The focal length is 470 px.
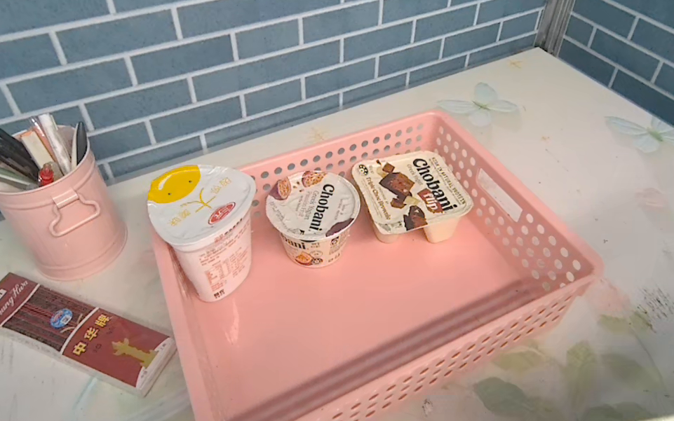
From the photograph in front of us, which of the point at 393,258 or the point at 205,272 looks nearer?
the point at 205,272

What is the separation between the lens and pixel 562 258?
1.357 feet

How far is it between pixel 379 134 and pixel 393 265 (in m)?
0.137

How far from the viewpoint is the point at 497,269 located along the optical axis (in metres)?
0.484

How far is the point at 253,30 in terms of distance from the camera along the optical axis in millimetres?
582

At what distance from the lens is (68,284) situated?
48.8 cm

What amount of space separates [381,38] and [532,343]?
1.458 feet

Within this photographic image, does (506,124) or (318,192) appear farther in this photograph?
(506,124)

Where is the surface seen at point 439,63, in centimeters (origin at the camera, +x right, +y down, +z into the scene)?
(16.9, -22.8, 76.4)

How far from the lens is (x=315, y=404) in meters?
0.399

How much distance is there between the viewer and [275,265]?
49.4cm

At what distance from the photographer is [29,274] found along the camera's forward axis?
1.624 ft

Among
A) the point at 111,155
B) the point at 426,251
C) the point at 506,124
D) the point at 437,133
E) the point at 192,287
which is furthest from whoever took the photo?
the point at 506,124

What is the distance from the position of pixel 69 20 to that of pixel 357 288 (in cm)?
39.4

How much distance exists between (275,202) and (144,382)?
18.7 cm

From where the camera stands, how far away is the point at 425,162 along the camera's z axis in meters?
0.520

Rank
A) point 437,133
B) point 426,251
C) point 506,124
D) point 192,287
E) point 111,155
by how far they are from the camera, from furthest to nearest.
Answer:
point 506,124 → point 111,155 → point 437,133 → point 426,251 → point 192,287

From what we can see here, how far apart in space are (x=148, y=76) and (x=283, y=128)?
0.661ft

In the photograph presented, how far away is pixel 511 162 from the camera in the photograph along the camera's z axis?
0.611 m

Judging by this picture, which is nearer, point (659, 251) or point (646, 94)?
point (659, 251)

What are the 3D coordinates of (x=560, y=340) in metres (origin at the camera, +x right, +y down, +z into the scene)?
(0.208, 0.113, 0.436)

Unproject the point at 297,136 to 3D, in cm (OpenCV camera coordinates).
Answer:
(-5.6, -9.7, 65.9)

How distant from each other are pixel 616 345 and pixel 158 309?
433 mm
